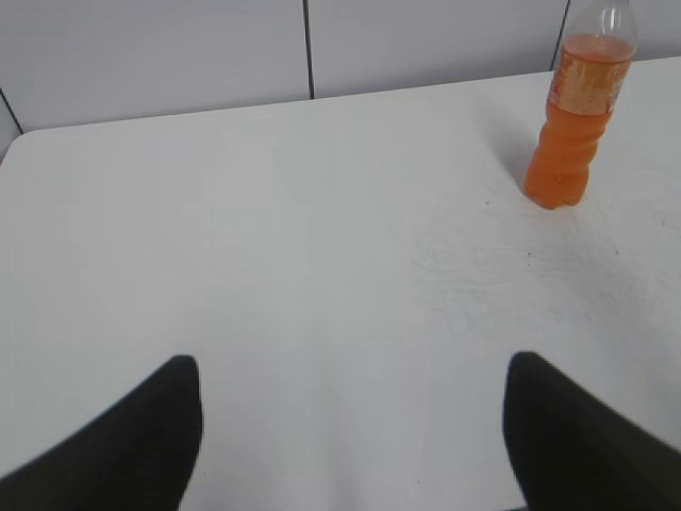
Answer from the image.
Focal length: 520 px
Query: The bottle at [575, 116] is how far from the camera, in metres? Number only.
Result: 0.482
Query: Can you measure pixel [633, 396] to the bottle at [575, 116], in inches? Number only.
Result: 9.7
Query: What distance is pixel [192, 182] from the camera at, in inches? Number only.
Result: 23.5
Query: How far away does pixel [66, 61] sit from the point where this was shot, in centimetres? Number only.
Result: 65.3
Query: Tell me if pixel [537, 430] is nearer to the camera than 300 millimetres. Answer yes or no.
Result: Yes.
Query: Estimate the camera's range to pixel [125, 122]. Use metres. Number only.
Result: 0.696
